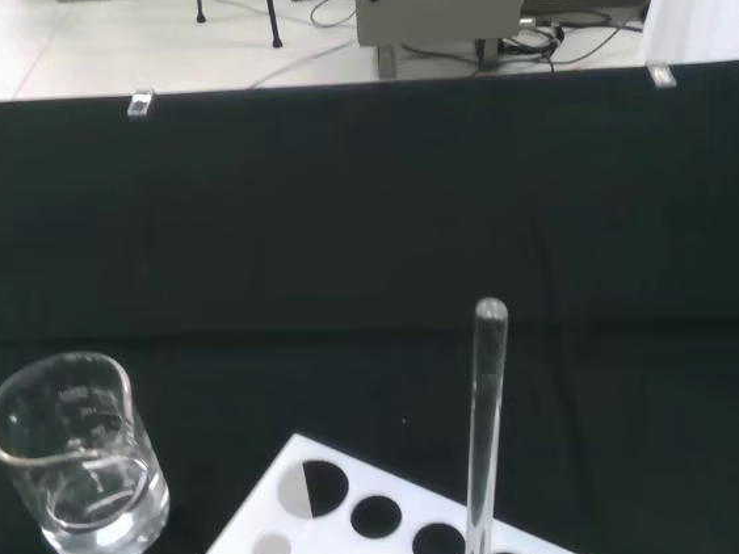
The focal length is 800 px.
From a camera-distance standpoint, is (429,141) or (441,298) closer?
(441,298)

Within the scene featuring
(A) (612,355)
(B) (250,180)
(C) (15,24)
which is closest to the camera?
(A) (612,355)

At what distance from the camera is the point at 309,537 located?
1.074 feet

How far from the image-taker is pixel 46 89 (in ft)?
7.668

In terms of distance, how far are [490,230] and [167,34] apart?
2222mm

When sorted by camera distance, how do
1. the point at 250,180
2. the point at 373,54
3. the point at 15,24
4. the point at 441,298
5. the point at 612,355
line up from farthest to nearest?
the point at 15,24
the point at 373,54
the point at 250,180
the point at 441,298
the point at 612,355

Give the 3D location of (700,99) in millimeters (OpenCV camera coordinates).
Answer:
(296, -160, 731)

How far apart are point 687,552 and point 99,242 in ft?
1.493

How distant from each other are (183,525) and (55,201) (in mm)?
342

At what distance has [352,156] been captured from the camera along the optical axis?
2.271 ft

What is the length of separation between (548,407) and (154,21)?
8.185 ft

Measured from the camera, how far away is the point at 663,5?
1.549 metres

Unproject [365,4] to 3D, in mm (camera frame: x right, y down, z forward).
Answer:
(-11, -718, 2113)

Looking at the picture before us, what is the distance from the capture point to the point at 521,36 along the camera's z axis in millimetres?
2401

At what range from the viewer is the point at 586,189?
2.096ft

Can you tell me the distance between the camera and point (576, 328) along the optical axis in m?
0.528

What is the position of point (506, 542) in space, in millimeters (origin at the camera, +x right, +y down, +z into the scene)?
(54, 106, 322)

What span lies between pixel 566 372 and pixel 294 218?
0.246 meters

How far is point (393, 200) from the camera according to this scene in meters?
0.643

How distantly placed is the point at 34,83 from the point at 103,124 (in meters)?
1.836

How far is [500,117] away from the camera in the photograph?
2.385ft

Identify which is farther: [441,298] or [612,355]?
[441,298]

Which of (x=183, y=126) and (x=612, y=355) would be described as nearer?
(x=612, y=355)
